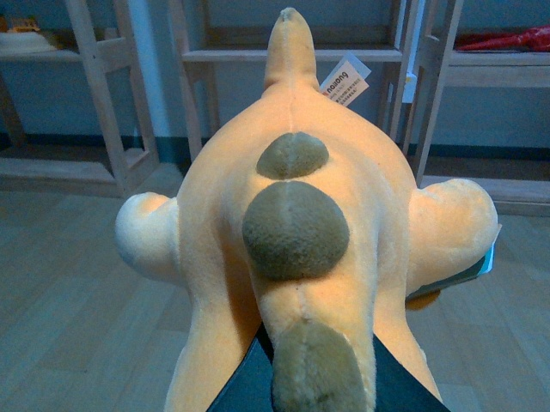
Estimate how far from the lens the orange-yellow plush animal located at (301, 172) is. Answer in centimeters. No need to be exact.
8 cm
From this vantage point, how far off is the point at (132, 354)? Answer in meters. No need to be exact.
0.70 m
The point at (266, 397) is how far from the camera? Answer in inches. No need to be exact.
2 in
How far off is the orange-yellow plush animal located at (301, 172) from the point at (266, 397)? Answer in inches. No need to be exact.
2 in
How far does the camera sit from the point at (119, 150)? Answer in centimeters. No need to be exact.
119 cm
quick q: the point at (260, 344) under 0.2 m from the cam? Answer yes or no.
Yes
